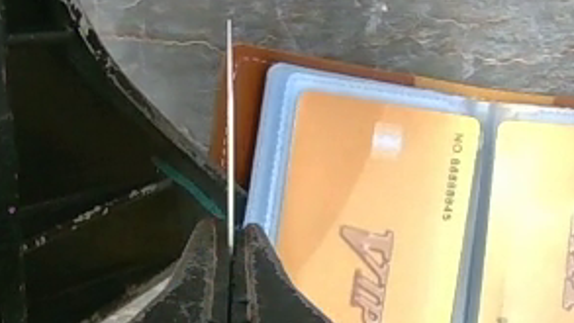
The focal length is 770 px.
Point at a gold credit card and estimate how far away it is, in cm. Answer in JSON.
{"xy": [377, 184], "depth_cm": 21.3}
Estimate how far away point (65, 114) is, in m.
0.157
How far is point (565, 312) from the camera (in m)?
0.208
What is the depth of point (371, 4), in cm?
24.0
